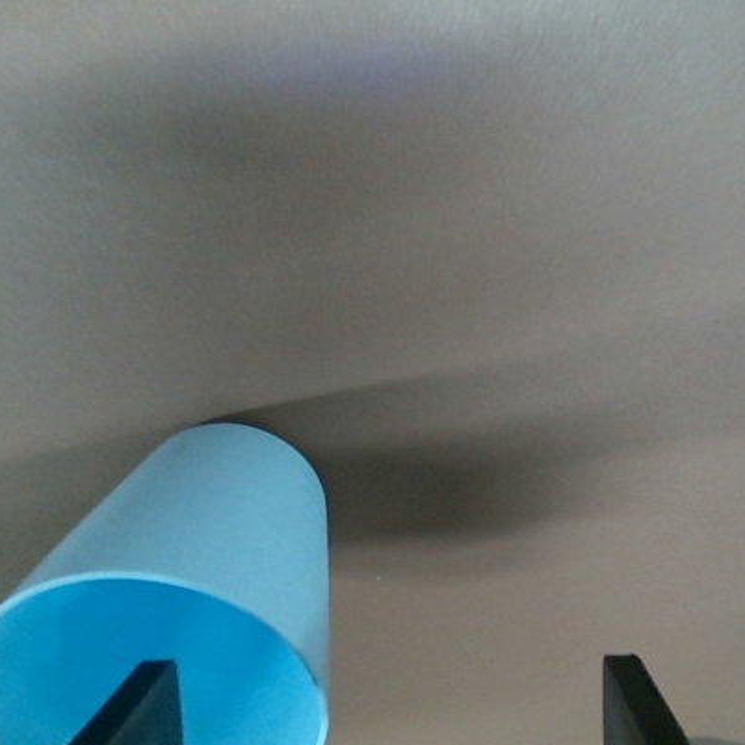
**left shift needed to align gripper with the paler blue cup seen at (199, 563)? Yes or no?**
Yes.

